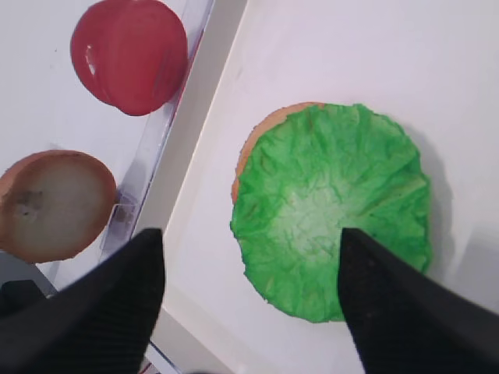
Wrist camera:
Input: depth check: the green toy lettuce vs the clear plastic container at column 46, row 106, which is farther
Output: The clear plastic container
